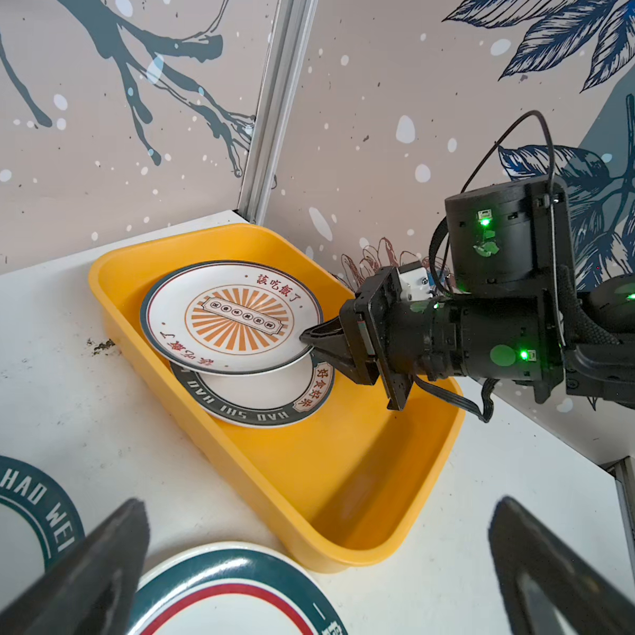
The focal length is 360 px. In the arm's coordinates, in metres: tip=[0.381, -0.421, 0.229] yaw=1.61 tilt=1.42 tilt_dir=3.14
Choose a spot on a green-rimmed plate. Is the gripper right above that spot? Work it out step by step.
Green-rimmed plate: pixel (256, 401)
Spot straight below the gripper: below the image
Error right in the image ≈ 0.001 m
Error up in the image ≈ 0.195 m
Image right, in the arm's axes = (cos(yaw), sin(yaw)) = (cos(1.61), sin(1.61)) = (-0.039, 0.999)
Image up, in the arm's axes = (-sin(yaw), cos(yaw)) = (-0.999, -0.039)
Move = error right × image right + error up × image up = 0.001 × (-0.039, 0.999) + 0.195 × (-0.999, -0.039) = (-0.195, -0.007) m
Goal = tip + move = (0.381, -0.421) + (-0.195, -0.007) = (0.186, -0.428) m
Distance to move = √((-0.195)² + (-0.007)²) = 0.195 m
Lined up (within 0.02 m)? 0.195 ≥ 0.02, so no
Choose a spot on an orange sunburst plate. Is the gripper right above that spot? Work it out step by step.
Orange sunburst plate: pixel (230, 325)
Spot straight below the gripper: below the image
Error right in the image ≈ -0.042 m
Error up in the image ≈ 0.248 m
Image right, in the arm's axes = (cos(yaw), sin(yaw)) = (cos(1.61), sin(1.61)) = (-0.039, 0.999)
Image up, in the arm's axes = (-sin(yaw), cos(yaw)) = (-0.999, -0.039)
Move = error right × image right + error up × image up = -0.042 × (-0.039, 0.999) + 0.248 × (-0.999, -0.039) = (-0.246, -0.052) m
Goal = tip + move = (0.381, -0.421) + (-0.246, -0.052) = (0.135, -0.473) m
Distance to move = √((-0.246)² + (-0.052)²) = 0.251 m
Lined up (within 0.02 m)? 0.251 ≥ 0.02, so no
